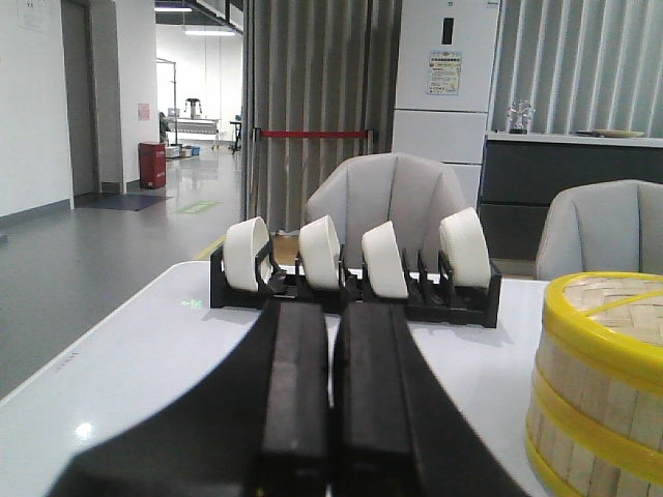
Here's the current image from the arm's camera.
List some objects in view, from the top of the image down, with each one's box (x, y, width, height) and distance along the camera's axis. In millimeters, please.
- beige chair: [306, 153, 161, 118], 1567 mm
- beige chair: [535, 180, 128, 100], 1056 mm
- white cup: [439, 207, 52, 81], 698 mm
- white cup: [298, 215, 43, 75], 715 mm
- white cup: [224, 217, 47, 75], 717 mm
- white cup: [362, 221, 46, 78], 697 mm
- black dish rack: [210, 238, 291, 90], 721 mm
- bamboo steamer basket: [526, 272, 137, 225], 357 mm

